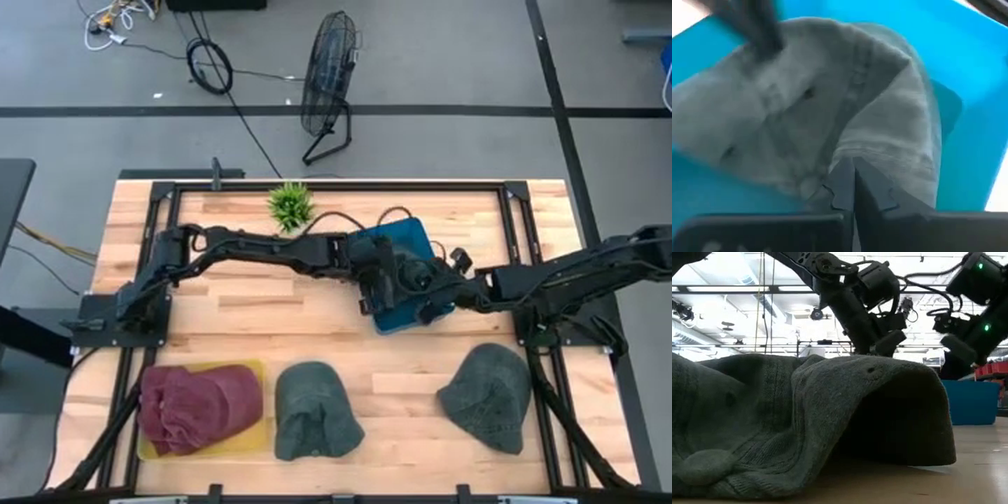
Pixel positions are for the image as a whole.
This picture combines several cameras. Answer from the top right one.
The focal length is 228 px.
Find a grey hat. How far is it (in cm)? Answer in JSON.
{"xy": [818, 105], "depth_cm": 16.6}
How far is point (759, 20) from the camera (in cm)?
10.8
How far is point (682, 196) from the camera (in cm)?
15.2
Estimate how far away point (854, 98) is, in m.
0.162
